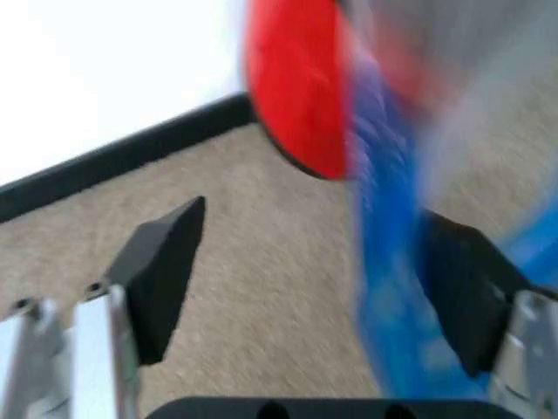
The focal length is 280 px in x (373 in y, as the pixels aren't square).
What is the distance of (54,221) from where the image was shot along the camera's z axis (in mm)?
468

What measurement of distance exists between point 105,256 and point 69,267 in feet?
0.18

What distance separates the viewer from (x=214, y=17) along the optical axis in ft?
1.32

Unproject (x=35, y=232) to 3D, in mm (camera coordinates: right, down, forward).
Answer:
(-399, 25, 460)

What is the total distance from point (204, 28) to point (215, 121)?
117mm

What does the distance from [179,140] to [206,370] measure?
29.6cm

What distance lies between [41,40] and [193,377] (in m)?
0.37

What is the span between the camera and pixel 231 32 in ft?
1.38

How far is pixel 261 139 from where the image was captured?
19.84 inches

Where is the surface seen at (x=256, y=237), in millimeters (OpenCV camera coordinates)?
(-31, 28, 411)

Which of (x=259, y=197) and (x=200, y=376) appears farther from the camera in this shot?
(x=259, y=197)

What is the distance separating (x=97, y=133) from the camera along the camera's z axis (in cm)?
44.5

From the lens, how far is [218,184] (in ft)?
1.53

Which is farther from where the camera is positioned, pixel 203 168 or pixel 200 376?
pixel 203 168

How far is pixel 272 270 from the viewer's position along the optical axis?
1.261 ft

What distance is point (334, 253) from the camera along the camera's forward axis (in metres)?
0.39

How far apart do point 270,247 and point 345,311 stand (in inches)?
4.72

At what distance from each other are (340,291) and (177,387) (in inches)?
8.36

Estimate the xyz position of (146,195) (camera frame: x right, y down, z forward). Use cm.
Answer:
(-21.9, -2.0, 47.1)

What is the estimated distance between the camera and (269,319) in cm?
35.3
